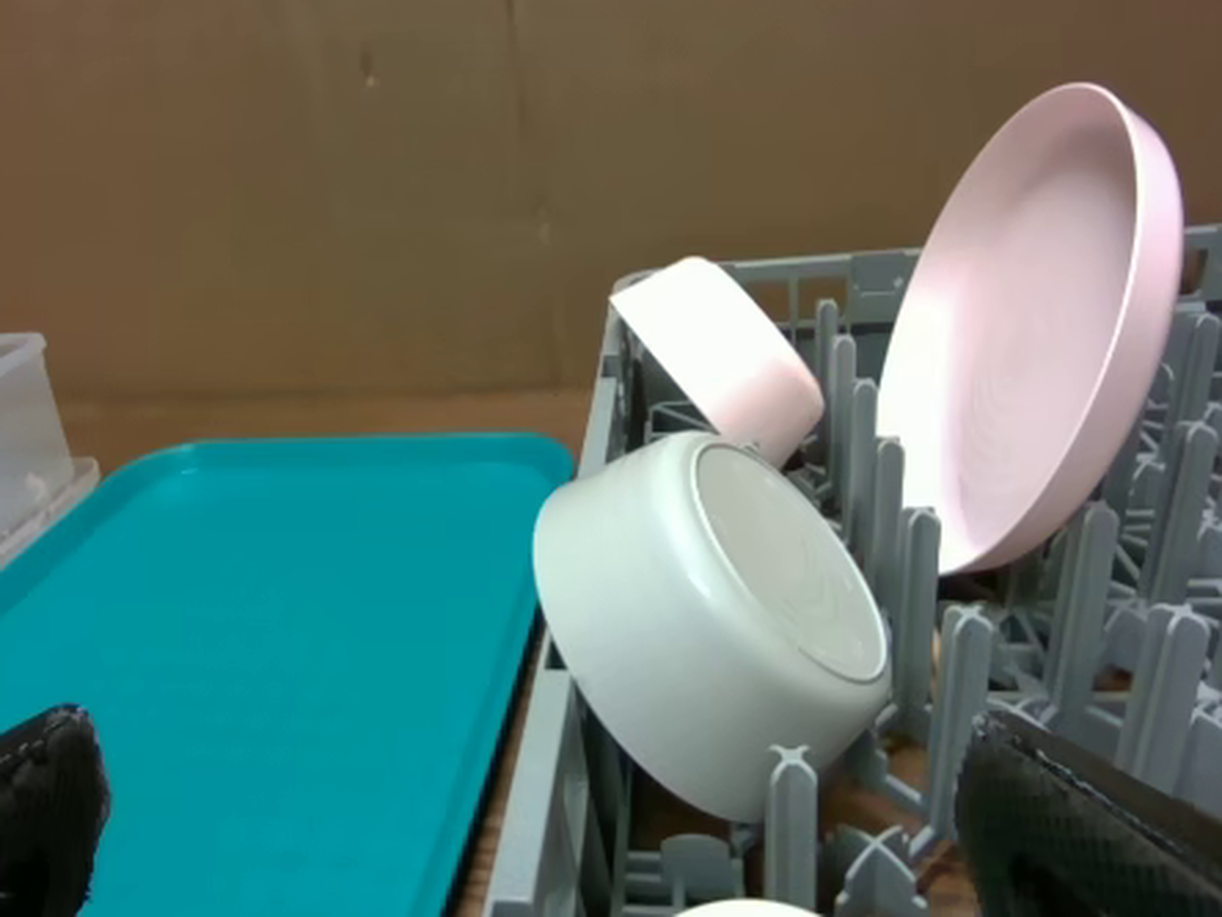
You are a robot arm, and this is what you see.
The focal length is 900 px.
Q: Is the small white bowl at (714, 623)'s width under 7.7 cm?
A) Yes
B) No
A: B
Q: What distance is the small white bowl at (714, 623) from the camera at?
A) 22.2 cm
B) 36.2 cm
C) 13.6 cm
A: A
